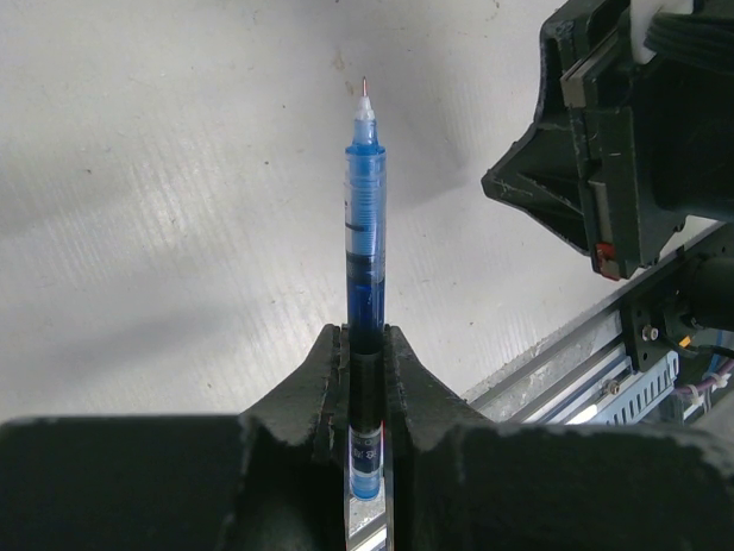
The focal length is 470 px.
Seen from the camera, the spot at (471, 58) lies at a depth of 26.6cm.
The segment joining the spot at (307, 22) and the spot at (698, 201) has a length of 17.7cm.
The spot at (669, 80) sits 13.4cm from the camera.
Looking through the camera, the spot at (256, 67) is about 20.7cm away.
